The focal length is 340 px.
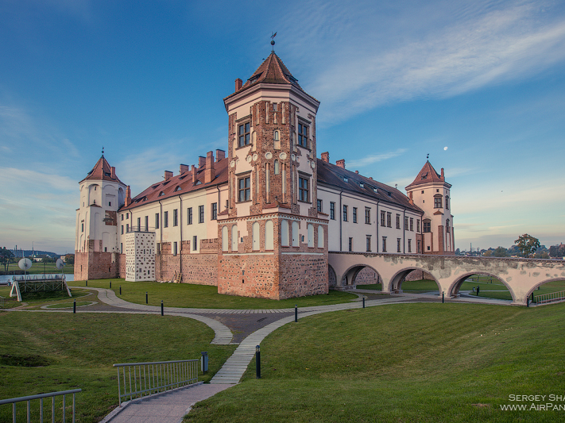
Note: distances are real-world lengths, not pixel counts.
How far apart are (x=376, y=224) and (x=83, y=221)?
44557 millimetres

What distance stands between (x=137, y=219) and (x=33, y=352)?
133ft

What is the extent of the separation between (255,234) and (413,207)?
3335 cm

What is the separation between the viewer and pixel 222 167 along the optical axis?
41.0 metres

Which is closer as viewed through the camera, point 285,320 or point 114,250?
point 285,320

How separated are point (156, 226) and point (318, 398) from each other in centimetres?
4352

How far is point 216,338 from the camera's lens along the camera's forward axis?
584 inches

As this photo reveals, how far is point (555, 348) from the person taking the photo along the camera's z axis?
9.02m

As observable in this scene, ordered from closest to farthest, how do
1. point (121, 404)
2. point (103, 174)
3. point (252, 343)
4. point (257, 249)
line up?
point (121, 404) < point (252, 343) < point (257, 249) < point (103, 174)

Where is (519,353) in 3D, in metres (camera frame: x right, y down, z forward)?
(7.03, 4.21, 9.83)

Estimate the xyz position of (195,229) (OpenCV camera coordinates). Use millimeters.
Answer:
(-9994, 2104, 39716)

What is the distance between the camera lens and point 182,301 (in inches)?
1023

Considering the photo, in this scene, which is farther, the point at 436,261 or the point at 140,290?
the point at 140,290

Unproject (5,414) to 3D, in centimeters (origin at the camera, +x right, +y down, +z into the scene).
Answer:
(-500, 368, 633)

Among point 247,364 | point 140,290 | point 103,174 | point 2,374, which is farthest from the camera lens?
point 103,174

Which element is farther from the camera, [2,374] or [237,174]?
[237,174]

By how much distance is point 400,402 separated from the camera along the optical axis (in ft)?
20.8

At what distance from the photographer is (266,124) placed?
26.5m

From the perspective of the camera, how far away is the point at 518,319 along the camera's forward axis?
17.7 meters

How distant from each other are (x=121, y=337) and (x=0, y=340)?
14.4ft

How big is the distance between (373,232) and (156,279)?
2855cm

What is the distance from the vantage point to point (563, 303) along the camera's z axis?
67.8 feet

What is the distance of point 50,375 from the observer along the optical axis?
927 centimetres
